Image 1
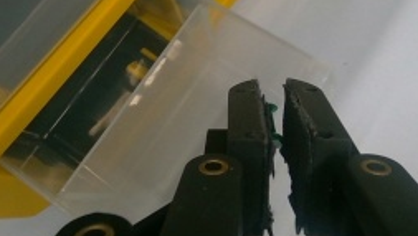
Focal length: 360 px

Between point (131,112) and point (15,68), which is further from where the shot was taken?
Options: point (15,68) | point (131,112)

point (131,112)

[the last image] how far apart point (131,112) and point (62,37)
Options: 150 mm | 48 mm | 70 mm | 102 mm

48 mm

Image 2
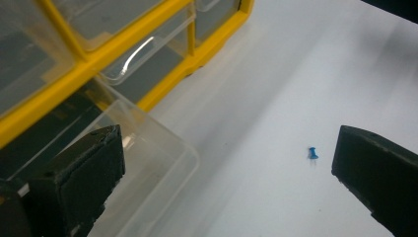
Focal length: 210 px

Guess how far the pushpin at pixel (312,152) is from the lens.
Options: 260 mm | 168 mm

260 mm

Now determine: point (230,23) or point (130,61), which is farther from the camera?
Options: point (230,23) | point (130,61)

point (230,23)

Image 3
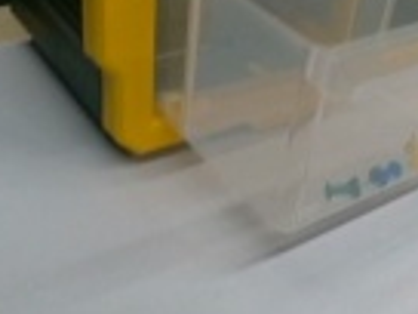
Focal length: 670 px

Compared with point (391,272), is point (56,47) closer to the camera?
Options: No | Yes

No

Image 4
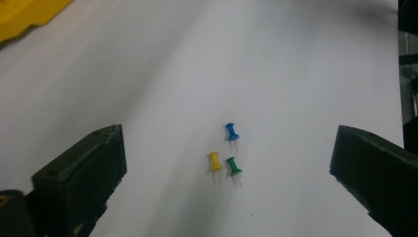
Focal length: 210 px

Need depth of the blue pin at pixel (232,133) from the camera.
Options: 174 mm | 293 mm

174 mm

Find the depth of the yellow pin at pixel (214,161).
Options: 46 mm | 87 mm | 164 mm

164 mm

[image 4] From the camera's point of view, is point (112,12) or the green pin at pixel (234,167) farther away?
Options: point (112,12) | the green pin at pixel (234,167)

point (112,12)

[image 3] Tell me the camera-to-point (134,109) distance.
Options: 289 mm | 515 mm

289 mm

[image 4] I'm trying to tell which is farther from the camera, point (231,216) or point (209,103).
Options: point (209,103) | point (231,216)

point (209,103)

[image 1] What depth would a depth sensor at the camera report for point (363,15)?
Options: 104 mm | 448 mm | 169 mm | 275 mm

275 mm

